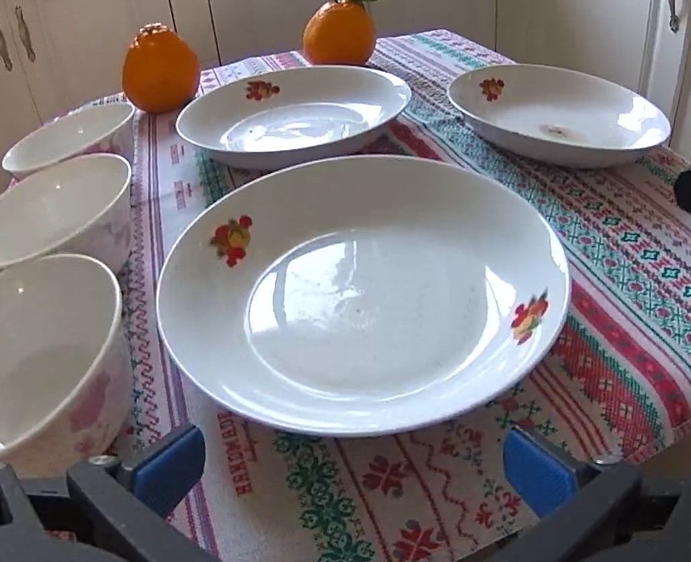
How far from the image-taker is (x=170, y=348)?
0.183 meters

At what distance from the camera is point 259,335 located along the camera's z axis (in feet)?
0.732

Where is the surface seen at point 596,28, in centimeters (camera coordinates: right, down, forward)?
(54.2, -56.3, 90.2)

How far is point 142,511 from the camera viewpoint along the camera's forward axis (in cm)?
7.4

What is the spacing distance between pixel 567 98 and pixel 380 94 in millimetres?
174

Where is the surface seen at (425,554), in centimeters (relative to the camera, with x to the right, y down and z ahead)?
(2.7, 9.2, 15.0)

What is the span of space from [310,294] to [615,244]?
0.179m

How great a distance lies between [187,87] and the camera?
46.8 cm

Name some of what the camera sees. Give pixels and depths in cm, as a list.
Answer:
- patterned tablecloth (664, 277): 24.0 cm

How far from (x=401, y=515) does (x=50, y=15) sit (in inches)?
47.15

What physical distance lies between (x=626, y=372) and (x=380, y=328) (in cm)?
11.3

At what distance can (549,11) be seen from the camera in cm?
102.5

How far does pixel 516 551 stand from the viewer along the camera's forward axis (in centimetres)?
6.2

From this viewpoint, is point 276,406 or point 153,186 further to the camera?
point 153,186

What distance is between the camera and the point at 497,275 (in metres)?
0.234

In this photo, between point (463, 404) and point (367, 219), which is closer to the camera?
point (463, 404)

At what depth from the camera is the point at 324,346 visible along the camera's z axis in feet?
0.710

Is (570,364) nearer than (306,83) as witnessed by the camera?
Yes
